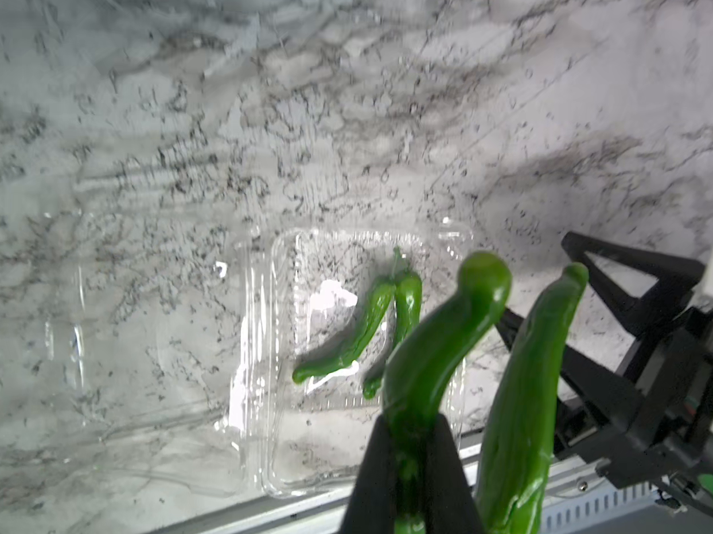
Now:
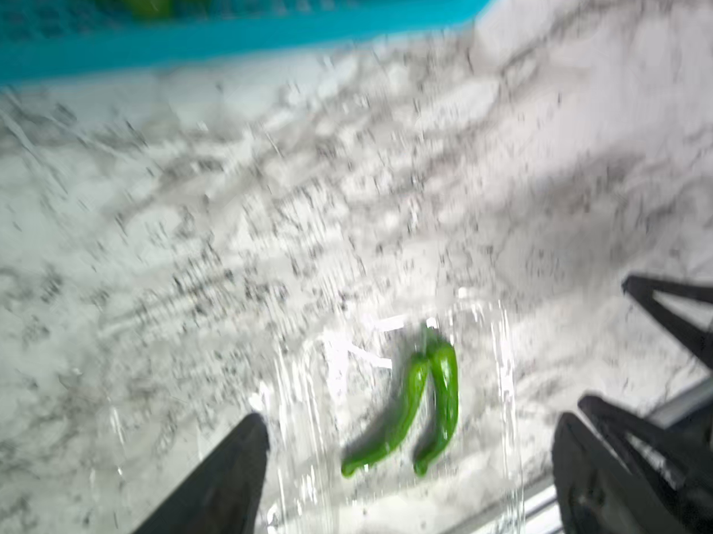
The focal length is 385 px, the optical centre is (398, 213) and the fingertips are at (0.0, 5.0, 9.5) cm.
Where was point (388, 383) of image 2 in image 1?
[352, 303]
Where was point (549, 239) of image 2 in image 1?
[534, 201]
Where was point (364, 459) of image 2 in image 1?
[316, 370]
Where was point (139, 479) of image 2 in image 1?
[93, 340]
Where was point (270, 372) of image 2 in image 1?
[239, 265]
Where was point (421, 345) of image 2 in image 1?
[390, 271]
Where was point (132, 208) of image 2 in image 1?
[127, 68]
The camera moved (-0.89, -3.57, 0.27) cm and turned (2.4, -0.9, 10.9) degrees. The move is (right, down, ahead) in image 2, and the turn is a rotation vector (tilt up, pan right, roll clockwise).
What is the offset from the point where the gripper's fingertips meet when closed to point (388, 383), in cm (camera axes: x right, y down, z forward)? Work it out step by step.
Same point in image 1: (352, 303)
Lens distortion: small, but non-square pixels can throw off triangulation
Depth by eye ≈ 28.0 cm
Right of the camera ≈ -0.8 cm
Down from the camera ≈ 11.6 cm
Offset = (right, down, depth) − fingertips = (-0.8, 11.6, 28.0) − (0.0, 5.0, 9.5) = (-0.8, 6.6, 18.5) cm
Would closing now pinch that exact spot? no
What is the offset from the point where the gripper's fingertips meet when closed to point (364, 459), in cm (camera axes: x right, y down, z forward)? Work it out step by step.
Same point in image 1: (316, 370)
Lens distortion: small, but non-square pixels can throw off triangulation
Depth by eye ≈ 27.4 cm
Right of the camera ≈ -2.5 cm
Down from the camera ≈ 16.4 cm
Offset = (right, down, depth) − fingertips = (-2.5, 16.4, 27.4) − (0.0, 5.0, 9.5) = (-2.5, 11.4, 17.9) cm
Would closing now pinch that exact spot? no
